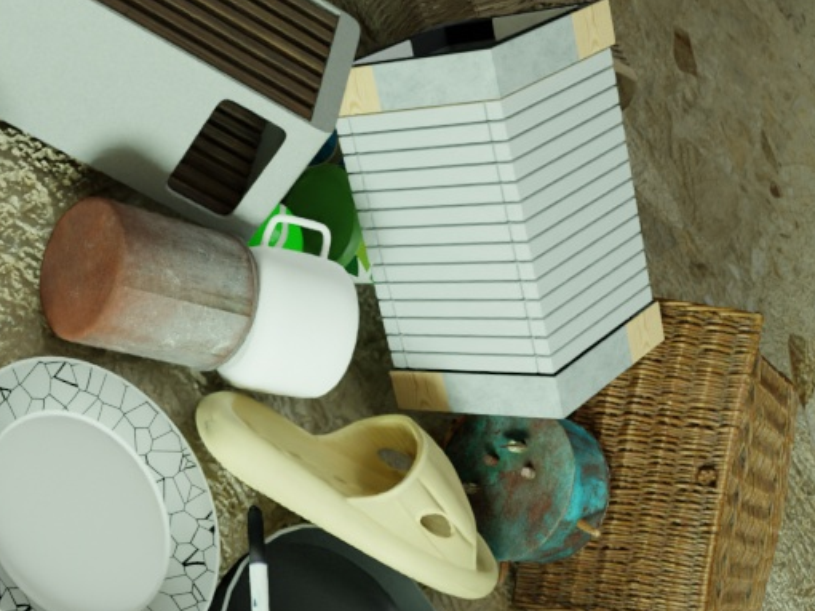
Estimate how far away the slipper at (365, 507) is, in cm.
97.9
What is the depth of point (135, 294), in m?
0.86
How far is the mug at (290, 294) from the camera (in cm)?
95.4
